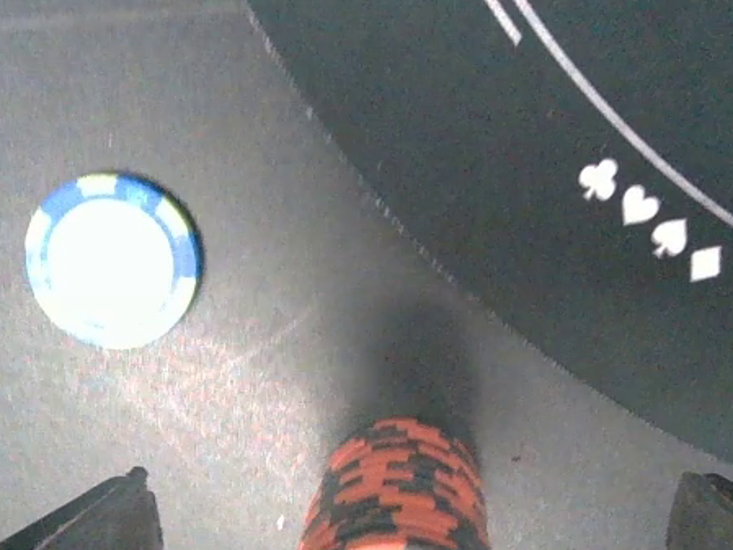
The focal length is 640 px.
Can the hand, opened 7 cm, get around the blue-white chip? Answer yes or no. yes
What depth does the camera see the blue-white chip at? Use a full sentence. The distance from the camera to the blue-white chip comes out to 15 cm.
